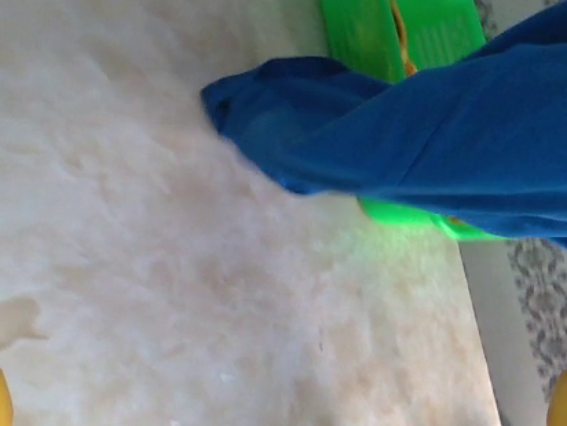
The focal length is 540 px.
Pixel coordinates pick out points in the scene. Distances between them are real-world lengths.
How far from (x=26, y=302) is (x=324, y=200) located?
0.305 m

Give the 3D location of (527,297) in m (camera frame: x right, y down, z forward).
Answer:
(0.333, 0.114, 0.743)

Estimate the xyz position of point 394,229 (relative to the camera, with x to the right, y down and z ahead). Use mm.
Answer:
(126, 19, 622)

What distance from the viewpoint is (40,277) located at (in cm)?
31.9

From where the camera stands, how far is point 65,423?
31.0 centimetres

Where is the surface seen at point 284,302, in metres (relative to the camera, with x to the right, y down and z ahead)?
(0.001, 0.076, 0.466)

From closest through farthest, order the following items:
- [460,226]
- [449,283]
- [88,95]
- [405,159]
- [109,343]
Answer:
[405,159] → [109,343] → [88,95] → [460,226] → [449,283]

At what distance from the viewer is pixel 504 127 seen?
239 millimetres

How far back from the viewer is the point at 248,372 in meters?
0.417

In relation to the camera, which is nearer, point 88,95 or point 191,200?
point 88,95

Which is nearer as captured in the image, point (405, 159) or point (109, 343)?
point (405, 159)

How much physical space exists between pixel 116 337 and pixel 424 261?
0.418 m

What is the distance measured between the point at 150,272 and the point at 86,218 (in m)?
0.058

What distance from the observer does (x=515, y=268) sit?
0.754 meters

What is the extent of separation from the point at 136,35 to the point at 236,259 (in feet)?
0.633

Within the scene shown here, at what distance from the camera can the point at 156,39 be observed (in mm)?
430

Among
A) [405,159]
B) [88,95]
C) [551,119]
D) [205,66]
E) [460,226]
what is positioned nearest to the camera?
[551,119]

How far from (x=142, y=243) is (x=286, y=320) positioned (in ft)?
0.491

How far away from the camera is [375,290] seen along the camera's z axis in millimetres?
567

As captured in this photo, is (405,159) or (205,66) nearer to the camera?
(405,159)

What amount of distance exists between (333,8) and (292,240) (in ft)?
0.921

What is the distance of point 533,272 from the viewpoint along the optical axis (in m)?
0.738

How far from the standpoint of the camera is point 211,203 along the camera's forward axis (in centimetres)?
43.2
